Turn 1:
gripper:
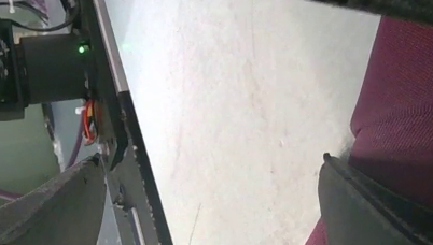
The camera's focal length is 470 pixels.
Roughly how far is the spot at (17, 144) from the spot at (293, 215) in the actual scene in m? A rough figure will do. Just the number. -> 1.58
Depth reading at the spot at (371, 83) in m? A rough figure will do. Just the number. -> 0.12
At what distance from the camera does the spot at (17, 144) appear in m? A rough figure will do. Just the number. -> 1.59
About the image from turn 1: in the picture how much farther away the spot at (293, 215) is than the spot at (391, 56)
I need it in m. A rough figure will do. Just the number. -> 0.06
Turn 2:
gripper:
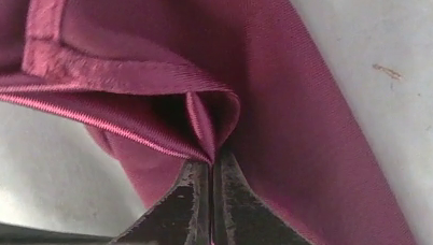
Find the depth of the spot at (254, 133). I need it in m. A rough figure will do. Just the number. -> 0.14
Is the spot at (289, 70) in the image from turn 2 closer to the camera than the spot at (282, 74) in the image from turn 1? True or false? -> True.
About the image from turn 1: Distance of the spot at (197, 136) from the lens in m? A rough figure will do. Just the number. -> 0.25
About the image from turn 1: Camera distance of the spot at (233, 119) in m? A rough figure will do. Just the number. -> 0.21
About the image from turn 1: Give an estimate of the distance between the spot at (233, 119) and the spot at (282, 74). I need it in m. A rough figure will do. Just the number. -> 0.05
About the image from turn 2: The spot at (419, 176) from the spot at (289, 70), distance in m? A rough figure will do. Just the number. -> 0.05
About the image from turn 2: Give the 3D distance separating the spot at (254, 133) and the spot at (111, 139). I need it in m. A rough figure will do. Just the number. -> 0.06
